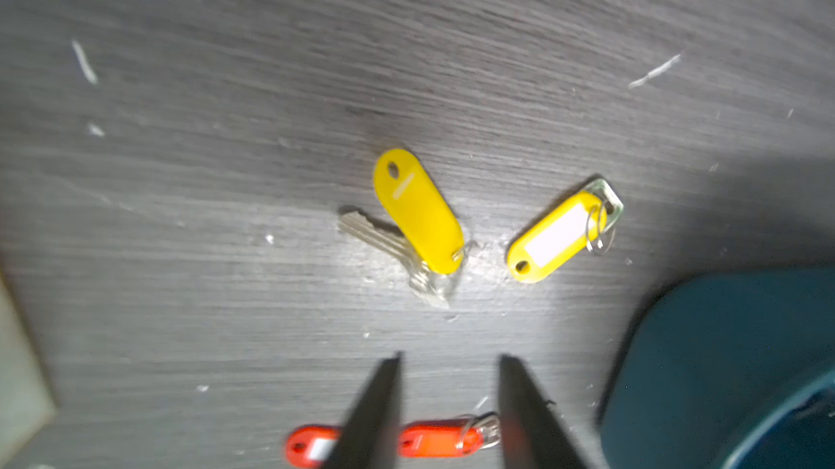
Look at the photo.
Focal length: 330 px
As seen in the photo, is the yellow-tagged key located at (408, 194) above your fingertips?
Yes

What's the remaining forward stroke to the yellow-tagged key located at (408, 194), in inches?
1.8in

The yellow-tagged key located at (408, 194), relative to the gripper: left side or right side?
Left

